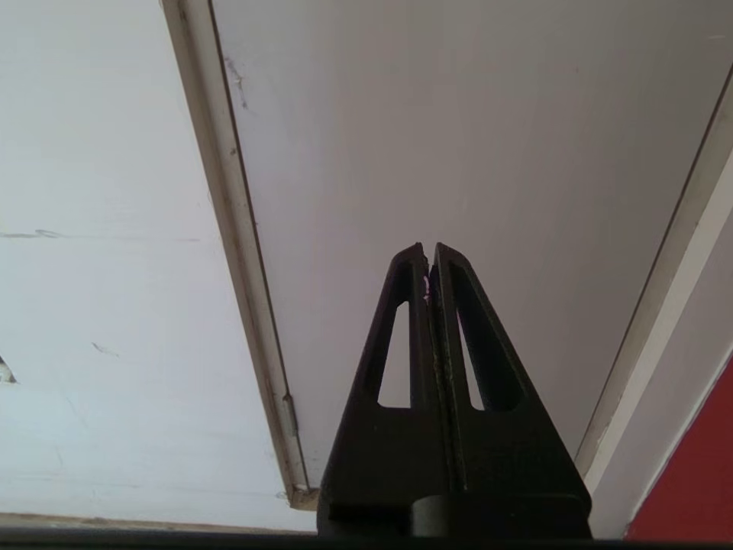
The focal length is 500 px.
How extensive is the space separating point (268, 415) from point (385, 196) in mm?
451

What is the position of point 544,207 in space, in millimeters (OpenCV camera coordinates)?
(211, -80, 579)

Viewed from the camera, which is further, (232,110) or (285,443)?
(285,443)

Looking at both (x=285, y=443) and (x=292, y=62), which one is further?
(x=285, y=443)

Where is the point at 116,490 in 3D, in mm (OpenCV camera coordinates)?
(-527, 456, 1050)

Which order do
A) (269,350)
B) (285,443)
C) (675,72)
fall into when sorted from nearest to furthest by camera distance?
1. (675,72)
2. (269,350)
3. (285,443)

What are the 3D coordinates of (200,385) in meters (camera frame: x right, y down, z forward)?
(-0.264, 0.176, 0.795)

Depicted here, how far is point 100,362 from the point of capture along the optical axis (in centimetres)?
78.4

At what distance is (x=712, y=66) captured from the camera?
0.469 m

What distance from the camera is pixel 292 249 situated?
25.64 inches

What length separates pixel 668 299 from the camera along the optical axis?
630 mm

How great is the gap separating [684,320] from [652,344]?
0.226ft

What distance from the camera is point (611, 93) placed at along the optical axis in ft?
1.618

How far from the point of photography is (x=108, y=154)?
555 mm

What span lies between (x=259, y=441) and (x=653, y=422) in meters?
0.650

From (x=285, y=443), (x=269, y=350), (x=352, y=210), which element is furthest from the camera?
(x=285, y=443)

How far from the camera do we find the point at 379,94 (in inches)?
20.36

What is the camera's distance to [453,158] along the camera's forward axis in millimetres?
553

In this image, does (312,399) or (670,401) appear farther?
(312,399)

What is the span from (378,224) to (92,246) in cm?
36.4

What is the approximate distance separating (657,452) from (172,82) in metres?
0.868

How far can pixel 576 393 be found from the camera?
771mm

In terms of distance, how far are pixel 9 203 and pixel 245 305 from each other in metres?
0.305
